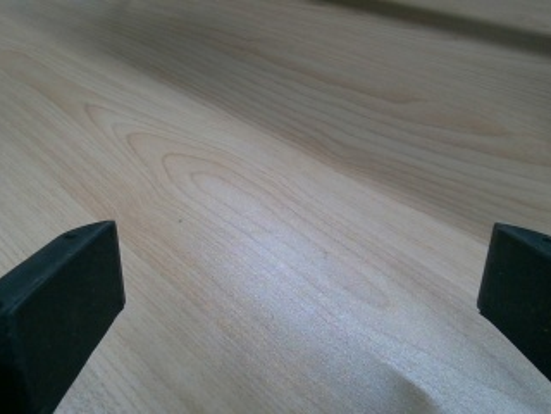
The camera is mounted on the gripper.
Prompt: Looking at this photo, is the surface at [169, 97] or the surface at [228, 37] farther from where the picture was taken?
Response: Of the two, the surface at [169, 97] and the surface at [228, 37], the farther is the surface at [228, 37].

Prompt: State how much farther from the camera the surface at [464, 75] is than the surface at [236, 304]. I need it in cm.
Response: The camera's distance to the surface at [464, 75] is greater than its distance to the surface at [236, 304] by 8.1 centimetres.

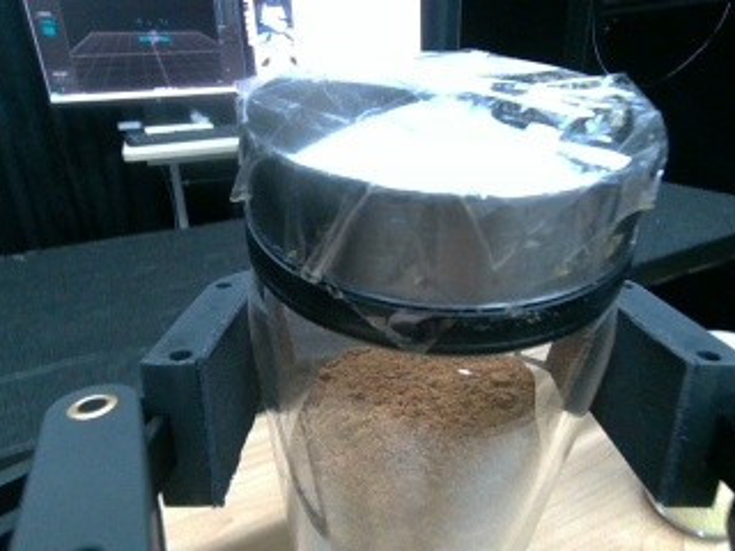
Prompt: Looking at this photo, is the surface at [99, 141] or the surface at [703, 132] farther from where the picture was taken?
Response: Of the two, the surface at [99, 141] and the surface at [703, 132], the farther is the surface at [99, 141].

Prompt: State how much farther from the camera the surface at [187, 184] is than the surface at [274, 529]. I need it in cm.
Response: The camera's distance to the surface at [187, 184] is greater than its distance to the surface at [274, 529] by 165.1 centimetres.

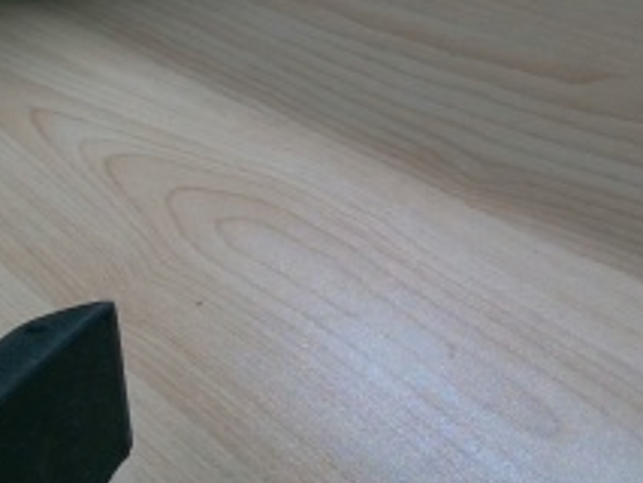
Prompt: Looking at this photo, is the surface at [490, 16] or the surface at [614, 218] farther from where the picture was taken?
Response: Of the two, the surface at [490, 16] and the surface at [614, 218], the farther is the surface at [490, 16].

